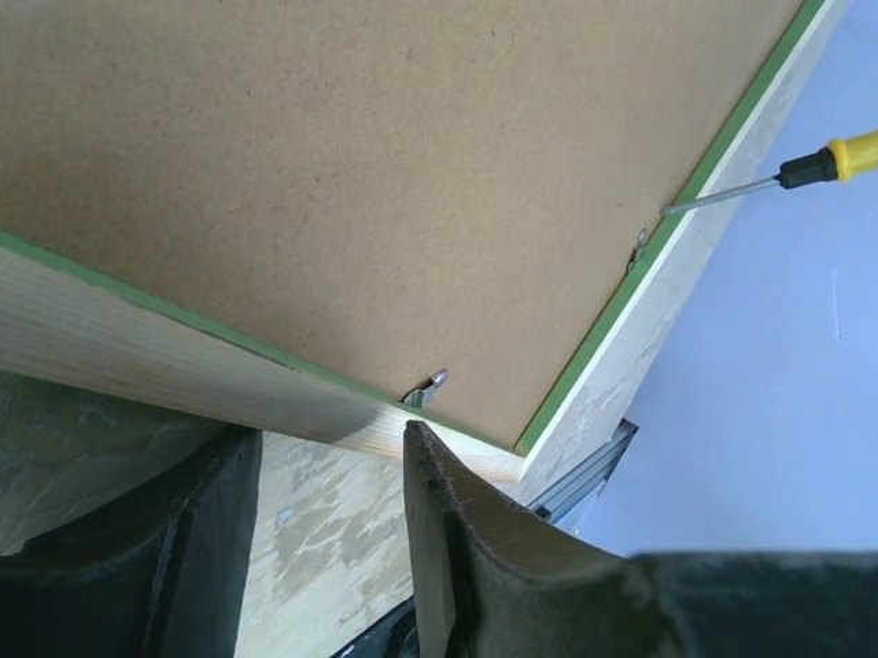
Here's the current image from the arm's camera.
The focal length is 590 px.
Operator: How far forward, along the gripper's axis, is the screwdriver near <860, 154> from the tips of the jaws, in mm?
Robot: 130 millimetres
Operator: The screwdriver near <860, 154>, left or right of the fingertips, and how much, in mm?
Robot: 210 millimetres right
